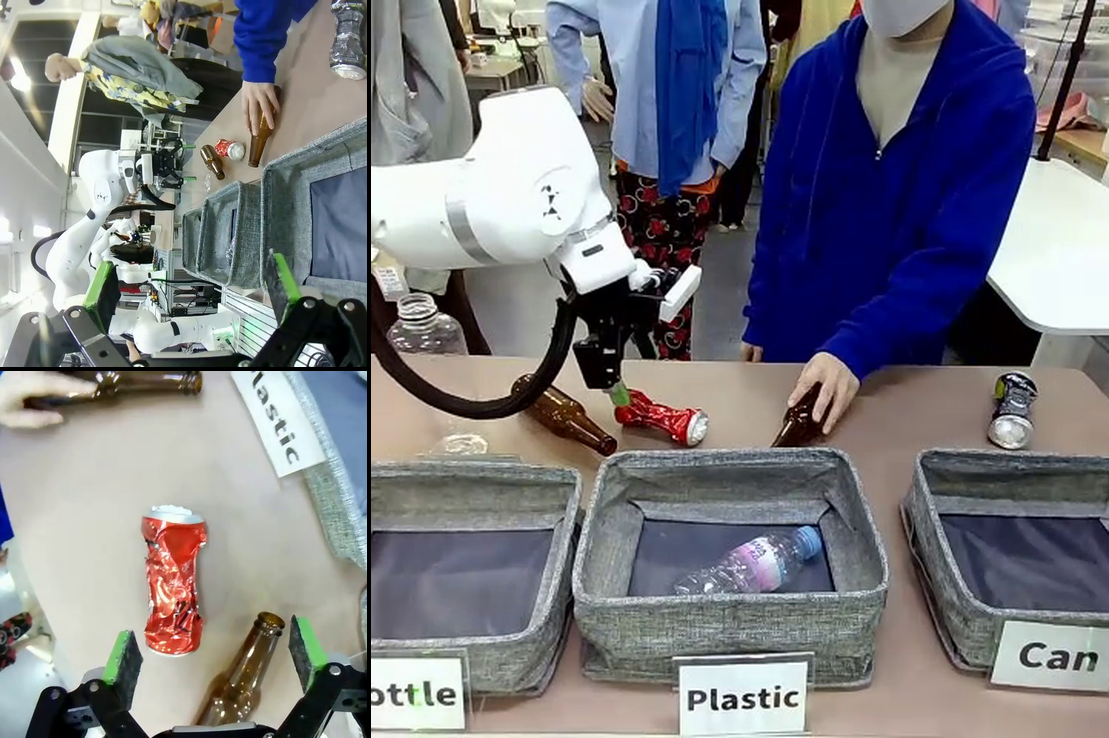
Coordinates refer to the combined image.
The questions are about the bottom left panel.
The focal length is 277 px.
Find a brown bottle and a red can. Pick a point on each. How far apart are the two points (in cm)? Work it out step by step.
Brown bottle: at (238, 688), depth ≈ 23.2 cm
Red can: at (173, 592), depth ≈ 22.6 cm
Offset in the image plane ≈ 10.6 cm
Depth offset = 23.2 − 22.6 = 0.6 cm
Straight-line distance = √(offset in the image plane² + depth offset²) = √(10.6² + 0.6²) = 10.6 cm
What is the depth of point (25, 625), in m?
1.182
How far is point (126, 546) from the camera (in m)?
0.270
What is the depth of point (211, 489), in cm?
24.7
